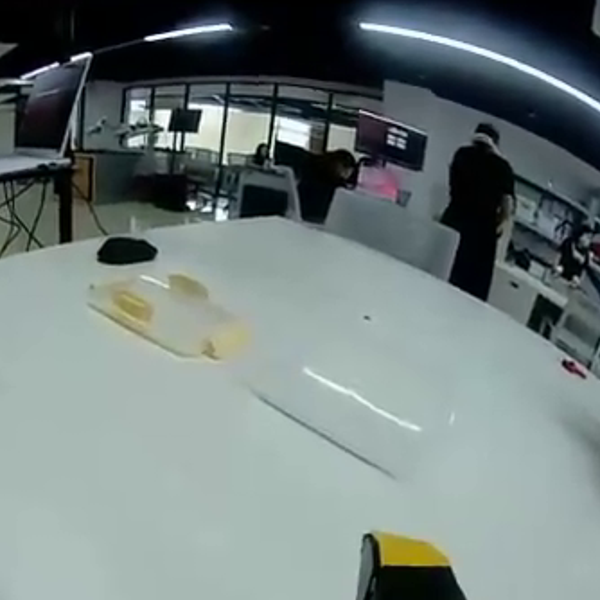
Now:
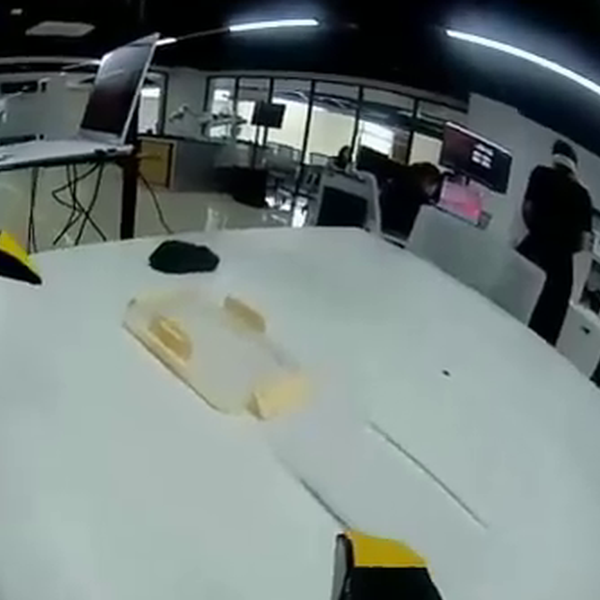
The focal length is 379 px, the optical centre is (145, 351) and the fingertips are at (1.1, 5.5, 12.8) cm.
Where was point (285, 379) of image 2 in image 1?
[231, 331]
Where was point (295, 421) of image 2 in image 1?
[244, 361]
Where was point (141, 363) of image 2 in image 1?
[106, 332]
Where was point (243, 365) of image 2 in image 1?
[196, 322]
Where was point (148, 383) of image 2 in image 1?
[113, 347]
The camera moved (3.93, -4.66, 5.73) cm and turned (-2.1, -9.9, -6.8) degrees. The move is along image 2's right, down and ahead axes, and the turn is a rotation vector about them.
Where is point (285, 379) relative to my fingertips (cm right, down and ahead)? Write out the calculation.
Same point in image 1: (231, 331)
Lens distortion: small
Without the rotation = (231, 331) rotated by (2.1, 9.9, 6.8) degrees = (306, 330)
Disparity in y = 330 - 379 = -49 px
Pixels from centre = 330 - 351 = -21 px
Depth = (focal length * move down - pixels from centre * move ahead) / disparity = (379 * (-4.66) - (-21) * 5.73) / (-49) = (-1766.14 - (-120.33)) / (-49) = -1645.81 / (-49) = 33.6 cm
Right of the camera ~ 13.1 cm
Down from the camera ~ 2.7 cm
Offset = (right, down, depth) - fingertips = (13.1, 2.7, 33.6) - (1.1, 5.5, 12.8) = (12.0, -2.8, 20.8) cm
Would the fingertips close on that exact spot? no
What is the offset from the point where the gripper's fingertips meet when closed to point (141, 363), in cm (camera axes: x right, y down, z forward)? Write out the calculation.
Same point in image 1: (106, 332)
Lens distortion: small
Without the rotation = (106, 332) rotated by (2.1, 9.9, 6.8) degrees = (175, 317)
Disparity in y = 317 - 363 = -46 px
Pixels from centre = 317 - 351 = -34 px
Depth = (focal length * move down - pixels from centre * move ahead) / disparity = (379 * (-4.66) - (-34) * 5.73) / (-46) = (-1766.14 - (-194.82)) / (-46) = -1571.32 / (-46) = 34.2 cm
Right of the camera = (x - centre x) * depth / focal length = (141 - 145) * 34.2 / 379 = -0.4 cm
Down from the camera = (y - centre y) * depth / focal length = (363 - 351) * 34.2 / 379 = 1.1 cm
Offset = (right, down, depth) - fingertips = (-0.4, 1.1, 34.2) - (1.1, 5.5, 12.8) = (-1.5, -4.4, 21.4) cm
Would the fingertips close on that exact spot? no
